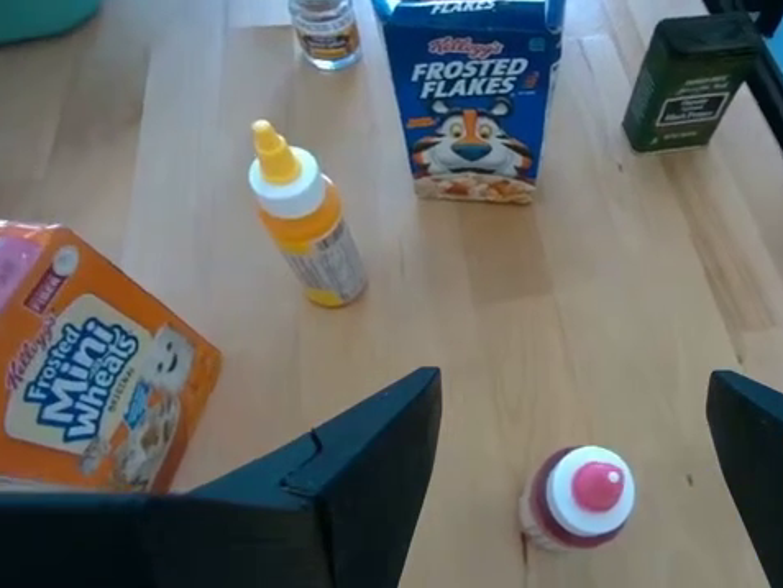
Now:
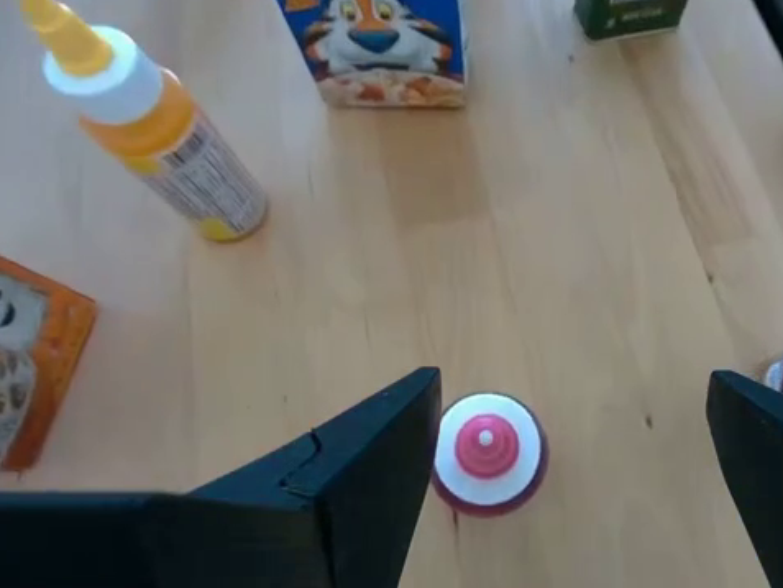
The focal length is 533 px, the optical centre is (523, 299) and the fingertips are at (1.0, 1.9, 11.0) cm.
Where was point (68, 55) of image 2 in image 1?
[271, 170]
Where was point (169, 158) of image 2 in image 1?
[319, 244]
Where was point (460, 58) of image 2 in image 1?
[536, 167]
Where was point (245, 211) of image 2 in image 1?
[354, 283]
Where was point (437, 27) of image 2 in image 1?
[523, 144]
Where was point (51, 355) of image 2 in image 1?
[190, 398]
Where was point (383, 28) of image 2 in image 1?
[480, 143]
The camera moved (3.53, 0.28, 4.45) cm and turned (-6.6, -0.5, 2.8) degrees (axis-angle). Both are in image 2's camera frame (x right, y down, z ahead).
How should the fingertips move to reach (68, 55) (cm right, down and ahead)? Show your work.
Match in image 1: (271, 170)
Lens distortion: small
Without the rotation = (271, 170) rotated by (6.6, 0.5, -2.8) degrees = (260, 117)
Disparity in x = 260 - 68 = 192 px
Pixels from centre = 260 - 523 = -263 px
Depth = (focal length × move right - pixels from centre × move ahead) / disparity = (533 × 3.53 - (-263) × 4.45) / 192 = (1881.49 - (-1170.35)) / 192 = 3051.84 / 192 = 15.9 cm
Right of the camera ≈ -13.8 cm
Down from the camera ≈ -7.4 cm
From the fingertips = (right, down, depth) - fingertips = (-13.8, -7.4, 15.9) - (1.0, 1.9, 11.0) = (-14.8, -9.3, 4.9) cm
Between the fingers? no
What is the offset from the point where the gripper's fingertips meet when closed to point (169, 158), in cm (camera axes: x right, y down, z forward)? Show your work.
Match in image 1: (319, 244)
Lens distortion: small
Without the rotation = (319, 244) rotated by (6.6, 0.5, -2.8) degrees = (317, 191)
Disparity in x = 317 - 169 = 148 px
Pixels from centre = 317 - 523 = -206 px
Depth = (focal length × move right - pixels from centre × move ahead) / disparity = (533 × 3.53 - (-206) × 4.45) / 148 = (1881.49 - (-916.7)) / 148 = 2798.19 / 148 = 18.9 cm
Right of the camera ≈ -12.7 cm
Down from the camera ≈ -5.1 cm
From the fingertips = (right, down, depth) - fingertips = (-12.7, -5.1, 18.9) - (1.0, 1.9, 11.0) = (-13.7, -7.0, 7.9) cm
Between the fingers? no
